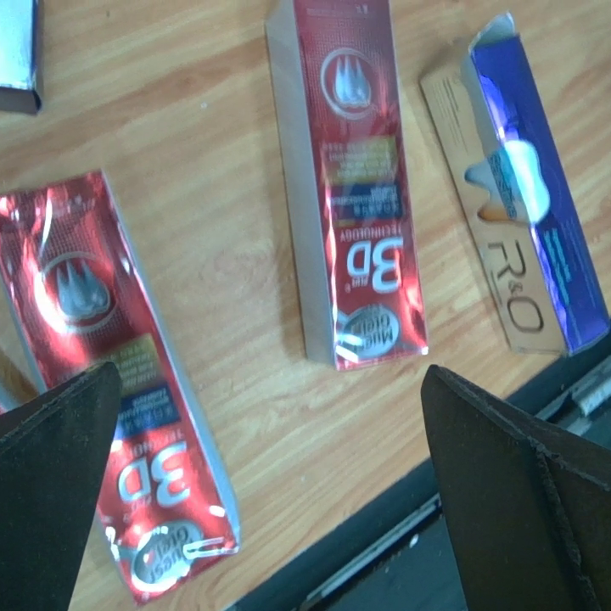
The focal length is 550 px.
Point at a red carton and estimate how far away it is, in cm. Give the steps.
Position in the image: (331, 36)
Edge pixels: (286, 188), (405, 174)
Apparent size = √((405 - 286)² + (188 - 174)²) = 120 px
True size ≈ 6.5 cm
Distance from the camera = focal length · true size / apparent size = 550 · 6.5 / 120 = 29.8 cm
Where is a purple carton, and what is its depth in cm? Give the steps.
Position in the image: (482, 98)
Edge pixels: (464, 44), (569, 353)
Apparent size = √((569 - 464)² + (353 - 44)²) = 326 px
True size ≈ 18.8 cm
Distance from the camera = focal length · true size / apparent size = 550 · 18.8 / 326 = 31.7 cm
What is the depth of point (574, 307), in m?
0.326
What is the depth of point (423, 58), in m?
0.344
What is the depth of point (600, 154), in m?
0.397
